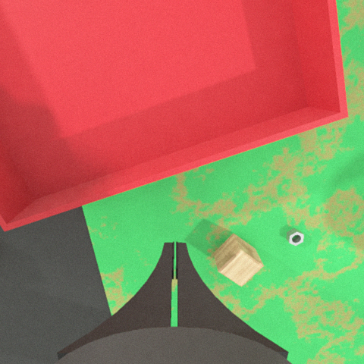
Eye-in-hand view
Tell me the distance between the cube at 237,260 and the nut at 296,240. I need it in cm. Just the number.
4.9

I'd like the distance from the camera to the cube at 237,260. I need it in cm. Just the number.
16.4

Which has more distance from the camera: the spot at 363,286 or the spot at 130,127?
spot at 363,286

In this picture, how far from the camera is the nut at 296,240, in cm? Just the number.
18.3

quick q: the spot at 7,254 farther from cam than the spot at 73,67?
Yes

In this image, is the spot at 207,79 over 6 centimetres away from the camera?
Yes

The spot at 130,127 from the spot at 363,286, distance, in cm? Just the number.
20.9

